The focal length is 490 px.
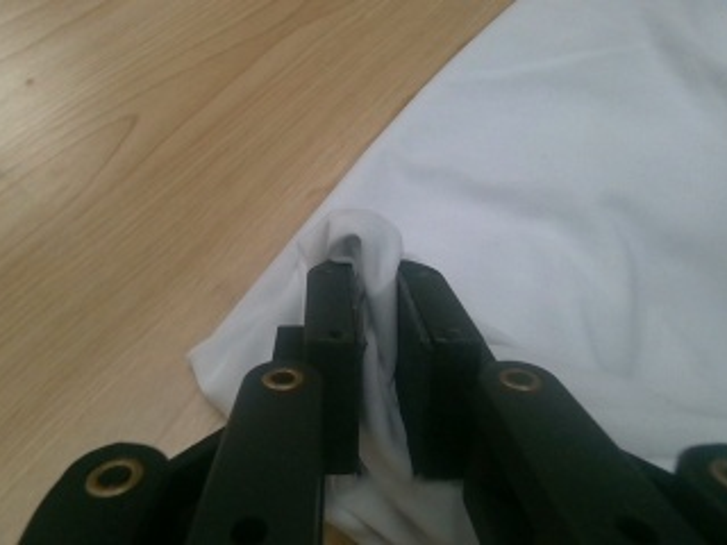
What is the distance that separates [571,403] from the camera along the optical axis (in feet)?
0.22

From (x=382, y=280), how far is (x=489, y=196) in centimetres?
5.3

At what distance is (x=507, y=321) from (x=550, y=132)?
79mm

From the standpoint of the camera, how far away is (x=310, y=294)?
89 mm

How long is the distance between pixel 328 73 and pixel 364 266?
0.303 feet

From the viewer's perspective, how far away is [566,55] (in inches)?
7.10

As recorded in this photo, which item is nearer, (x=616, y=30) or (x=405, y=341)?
(x=405, y=341)

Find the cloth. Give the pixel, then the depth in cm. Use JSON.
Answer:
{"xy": [571, 194], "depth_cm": 13.9}

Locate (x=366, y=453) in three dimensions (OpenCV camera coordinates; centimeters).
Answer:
(0.0, 3.2, 8.8)

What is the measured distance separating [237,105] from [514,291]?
100mm

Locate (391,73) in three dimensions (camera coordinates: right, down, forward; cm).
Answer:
(0.9, -6.7, 16.7)

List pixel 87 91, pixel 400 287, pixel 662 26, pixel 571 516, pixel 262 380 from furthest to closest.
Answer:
pixel 662 26 > pixel 87 91 > pixel 400 287 > pixel 262 380 > pixel 571 516

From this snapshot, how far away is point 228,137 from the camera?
14.6 centimetres

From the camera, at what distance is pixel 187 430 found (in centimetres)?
10.6

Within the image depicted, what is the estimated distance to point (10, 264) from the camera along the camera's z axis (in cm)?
11.8

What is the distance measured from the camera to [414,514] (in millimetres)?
83

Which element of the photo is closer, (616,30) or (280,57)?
(280,57)

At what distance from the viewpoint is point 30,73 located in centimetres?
14.8
